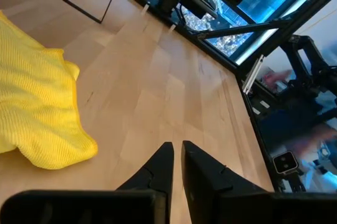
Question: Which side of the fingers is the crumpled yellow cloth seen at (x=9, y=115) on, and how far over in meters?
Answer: left: 0.131

